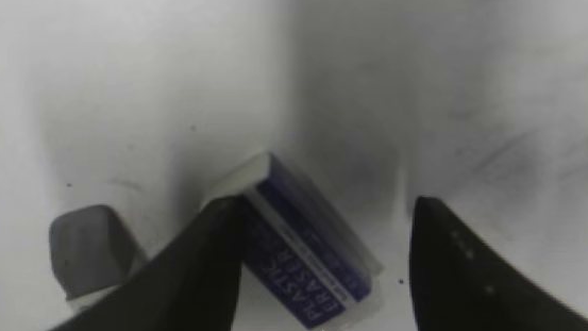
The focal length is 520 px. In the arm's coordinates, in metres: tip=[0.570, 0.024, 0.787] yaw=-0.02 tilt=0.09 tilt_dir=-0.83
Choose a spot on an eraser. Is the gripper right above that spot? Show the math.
Eraser: at (306, 259)
Where the gripper would land: (321, 233)
Offset right in the image ≈ -0.003 m
Offset up in the image ≈ -0.007 m
Image right, in the arm's axes = (cos(yaw), sin(yaw)) = (cos(-0.02), sin(-0.02)) = (1.000, -0.020)
Image up, in the arm's axes = (-sin(yaw), cos(yaw)) = (0.020, 1.000)
Move = offset right * image right + offset up * image up = -0.003 * (1.000, -0.020) + (-0.007) * (0.020, 1.000) = (-0.003, -0.007) m
New position = tip + move = (0.570, 0.024) + (-0.003, -0.007) = (0.567, 0.017) m
Length of the move = sqrt((-0.003)^2 + (-0.007)^2) = 0.008 m
Lined up (within 0.02 m)? 0.008 < 0.02, so yes
